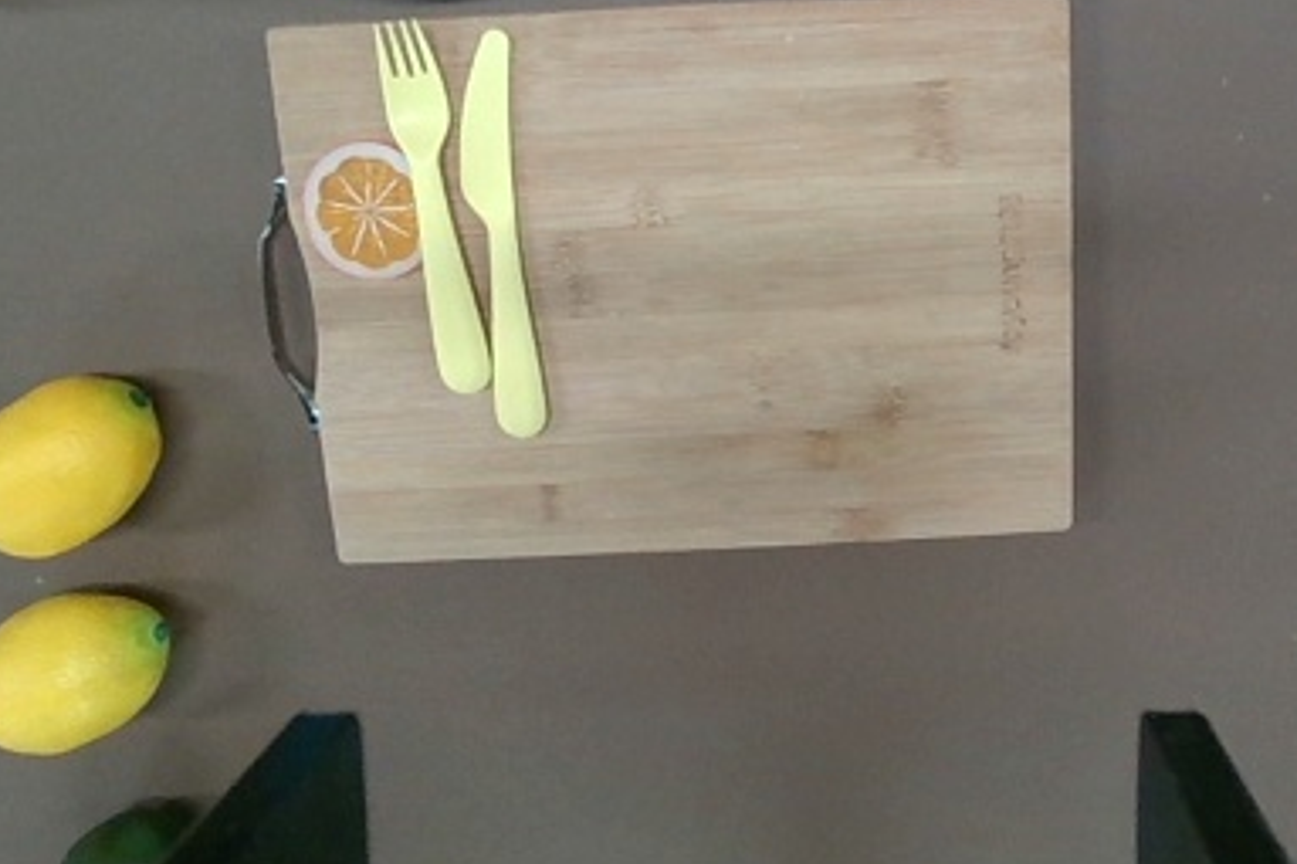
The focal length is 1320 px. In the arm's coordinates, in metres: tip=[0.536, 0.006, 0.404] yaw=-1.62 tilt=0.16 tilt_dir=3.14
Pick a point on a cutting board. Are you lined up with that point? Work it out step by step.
Cutting board: pixel (800, 211)
Where the gripper would land: (803, 163)
Error right in the image ≈ -0.001 m
Error up in the image ≈ -0.020 m
Image right, in the arm's axes = (cos(yaw), sin(yaw)) = (cos(-1.62), sin(-1.62)) = (-0.049, -0.999)
Image up, in the arm's axes = (-sin(yaw), cos(yaw)) = (0.999, -0.049)
Move = error right × image right + error up × image up = -0.001 × (-0.049, -0.999) + (-0.020) × (0.999, -0.049) = (-0.020, 0.002) m
New position = tip + move = (0.536, 0.006) + (-0.020, 0.002) = (0.516, 0.008) m
Length of the move = √((-0.020)² + 0.002²) = 0.02010 m
Lined up (within 0.02 m)? 0.02010 ≥ 0.02, so no
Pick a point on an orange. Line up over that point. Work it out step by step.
Orange: pixel (357, 198)
Where the gripper would land: (803, 163)
Error right in the image ≈ -0.185 m
Error up in the image ≈ -0.010 m
Image right, in the arm's axes = (cos(yaw), sin(yaw)) = (cos(-1.62), sin(-1.62)) = (-0.049, -0.999)
Image up, in the arm's axes = (-sin(yaw), cos(yaw)) = (0.999, -0.049)
Move = error right × image right + error up × image up = -0.185 × (-0.049, -0.999) + (-0.010) × (0.999, -0.049) = (-0.001, 0.185) m
New position = tip + move = (0.536, 0.006) + (-0.001, 0.185) = (0.535, 0.191) m
Length of the move = √((-0.001)² + 0.185²) = 0.185 m
Lined up already (within 0.02 m)? 0.185 ≥ 0.02, so no
